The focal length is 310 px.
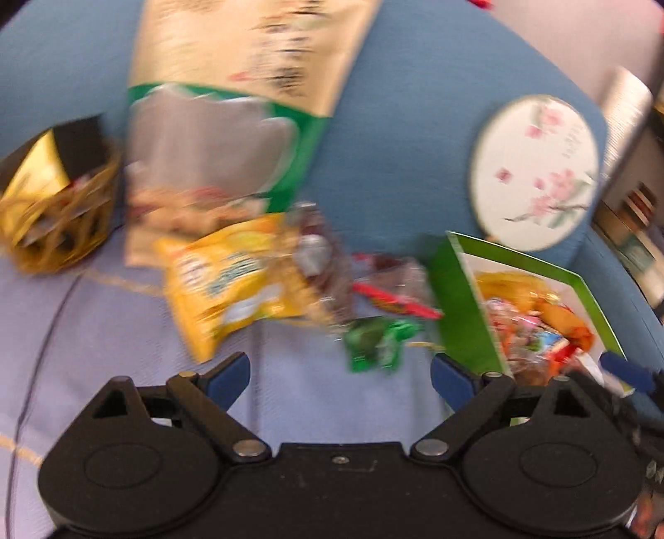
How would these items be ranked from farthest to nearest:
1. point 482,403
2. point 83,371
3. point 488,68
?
point 488,68 > point 83,371 > point 482,403

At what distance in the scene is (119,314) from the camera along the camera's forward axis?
0.188 m

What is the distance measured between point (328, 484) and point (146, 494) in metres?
0.036

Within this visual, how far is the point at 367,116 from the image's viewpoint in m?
0.261

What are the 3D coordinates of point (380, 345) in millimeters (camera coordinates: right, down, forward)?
(30, 46, 233)

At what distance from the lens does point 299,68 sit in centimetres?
19.1

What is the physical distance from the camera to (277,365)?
21.7 cm

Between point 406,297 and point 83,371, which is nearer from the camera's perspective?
point 83,371

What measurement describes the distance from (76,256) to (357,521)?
0.279 m

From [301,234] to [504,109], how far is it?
0.251 meters

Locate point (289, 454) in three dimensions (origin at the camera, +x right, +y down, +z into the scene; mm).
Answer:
(-11, 37, 60)

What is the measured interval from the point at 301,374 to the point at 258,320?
55 mm

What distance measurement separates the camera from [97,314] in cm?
17.8

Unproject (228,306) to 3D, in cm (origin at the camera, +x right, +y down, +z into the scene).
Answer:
(-7.5, 1.4, 19.6)

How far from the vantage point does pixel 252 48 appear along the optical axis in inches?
6.64

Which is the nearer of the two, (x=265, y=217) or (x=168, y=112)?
(x=168, y=112)

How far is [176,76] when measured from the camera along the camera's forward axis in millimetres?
161

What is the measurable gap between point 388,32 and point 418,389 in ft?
1.083

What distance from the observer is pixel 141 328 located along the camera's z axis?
0.189 m

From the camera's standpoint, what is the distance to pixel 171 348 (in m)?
0.189

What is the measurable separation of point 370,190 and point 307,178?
0.216 ft

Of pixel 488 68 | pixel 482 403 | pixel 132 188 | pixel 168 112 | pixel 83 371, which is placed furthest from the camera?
pixel 488 68

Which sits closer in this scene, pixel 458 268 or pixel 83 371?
pixel 83 371
